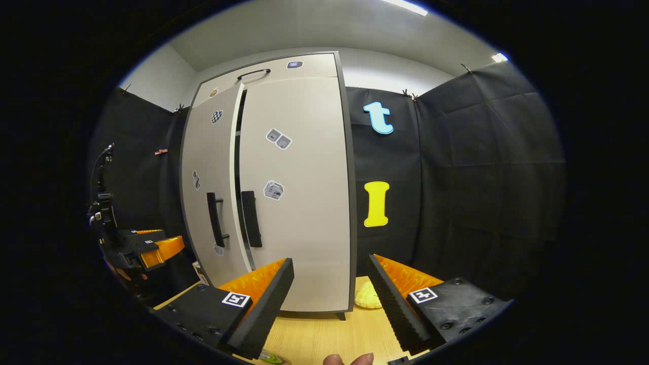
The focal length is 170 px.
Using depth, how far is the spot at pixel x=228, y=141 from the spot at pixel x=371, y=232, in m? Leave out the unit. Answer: 0.926
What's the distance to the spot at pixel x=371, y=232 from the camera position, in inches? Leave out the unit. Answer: 37.1
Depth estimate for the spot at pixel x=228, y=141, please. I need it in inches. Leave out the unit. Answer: 11.6
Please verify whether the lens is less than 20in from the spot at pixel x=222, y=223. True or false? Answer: True.
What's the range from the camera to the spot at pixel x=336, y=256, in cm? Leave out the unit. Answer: 35.4
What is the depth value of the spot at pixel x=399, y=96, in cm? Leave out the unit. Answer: 100.2
